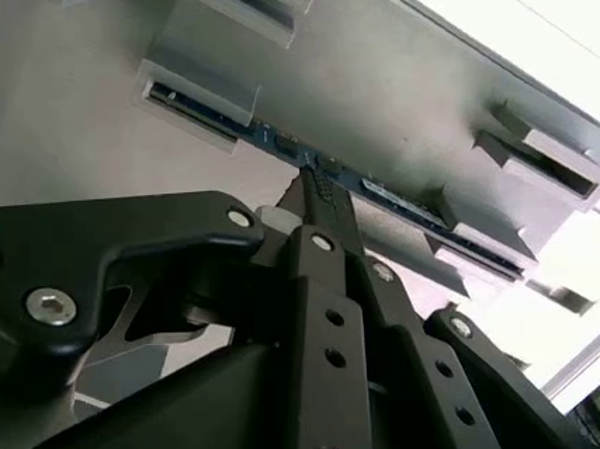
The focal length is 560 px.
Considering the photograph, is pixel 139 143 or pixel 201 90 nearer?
pixel 201 90

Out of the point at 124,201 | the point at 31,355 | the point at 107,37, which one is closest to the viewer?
the point at 31,355

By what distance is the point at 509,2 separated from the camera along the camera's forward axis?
0.18 metres

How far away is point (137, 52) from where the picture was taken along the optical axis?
0.585ft

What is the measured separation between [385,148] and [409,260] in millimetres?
44

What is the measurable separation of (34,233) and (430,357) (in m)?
0.07

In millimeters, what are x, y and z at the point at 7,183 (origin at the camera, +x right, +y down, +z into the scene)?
(-107, -15, 199)

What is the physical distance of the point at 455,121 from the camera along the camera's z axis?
192 millimetres

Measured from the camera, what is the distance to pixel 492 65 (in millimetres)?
184

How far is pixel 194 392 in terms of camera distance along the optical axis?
76 millimetres

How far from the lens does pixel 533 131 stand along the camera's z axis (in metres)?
0.17

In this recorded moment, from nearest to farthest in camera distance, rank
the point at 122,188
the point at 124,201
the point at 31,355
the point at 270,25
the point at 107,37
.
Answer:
the point at 31,355, the point at 124,201, the point at 270,25, the point at 107,37, the point at 122,188

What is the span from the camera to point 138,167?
0.645ft

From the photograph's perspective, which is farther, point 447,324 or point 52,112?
point 52,112

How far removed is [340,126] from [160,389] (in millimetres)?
133

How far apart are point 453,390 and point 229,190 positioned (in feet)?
0.42

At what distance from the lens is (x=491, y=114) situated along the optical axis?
7.52 inches

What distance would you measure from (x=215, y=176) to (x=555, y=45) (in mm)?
121

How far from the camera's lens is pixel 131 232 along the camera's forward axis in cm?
9.6

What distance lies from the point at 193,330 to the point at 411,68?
11.7 centimetres

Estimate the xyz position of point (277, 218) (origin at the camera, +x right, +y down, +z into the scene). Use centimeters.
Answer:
(-0.6, -0.1, 13.7)

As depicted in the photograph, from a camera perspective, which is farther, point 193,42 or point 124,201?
point 193,42

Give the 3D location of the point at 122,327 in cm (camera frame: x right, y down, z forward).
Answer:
(-3.3, 1.9, 10.2)
